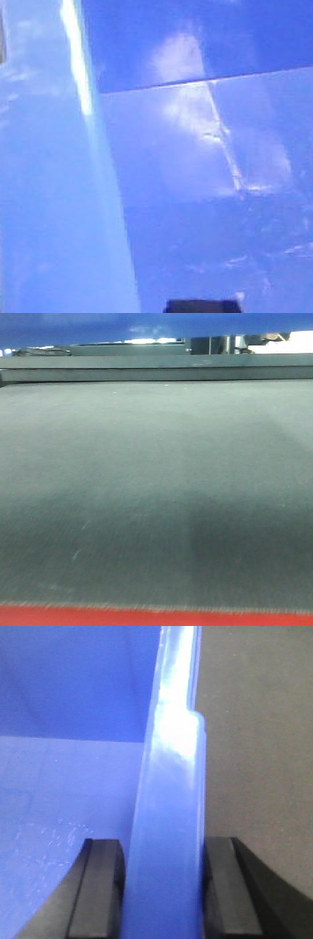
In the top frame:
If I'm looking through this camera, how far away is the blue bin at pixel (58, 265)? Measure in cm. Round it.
10 centimetres

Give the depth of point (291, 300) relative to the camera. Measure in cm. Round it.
28 centimetres

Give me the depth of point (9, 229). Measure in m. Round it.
0.10 metres

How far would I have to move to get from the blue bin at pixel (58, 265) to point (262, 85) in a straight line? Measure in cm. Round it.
26 centimetres

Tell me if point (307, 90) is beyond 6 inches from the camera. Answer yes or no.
yes

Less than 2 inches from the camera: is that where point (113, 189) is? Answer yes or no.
no

